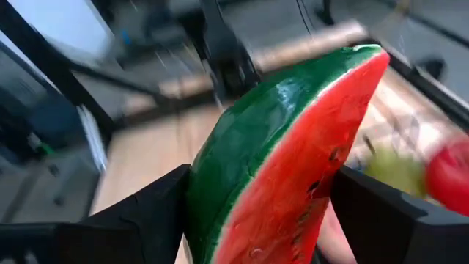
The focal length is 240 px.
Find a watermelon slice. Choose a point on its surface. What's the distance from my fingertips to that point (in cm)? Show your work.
Where the fingertips would meet: pixel (262, 172), depth: about 10.9 cm
Watermelon slice: pixel (286, 157), depth: about 7.0 cm
Forward = object depth - fingertip depth = 7.0 - 10.9 = -3.9 cm
Right of the fingertips: about 0.3 cm
Down from the fingertips: about -1.1 cm
Distance = sqrt(forward^2 + right^2 + down^2) = sqrt((-3.9)^2 + 0.3^2 + (-1.1)^2) = 4.1 cm
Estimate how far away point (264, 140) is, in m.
0.07
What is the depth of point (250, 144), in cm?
7.0
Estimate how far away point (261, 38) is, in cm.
261.2
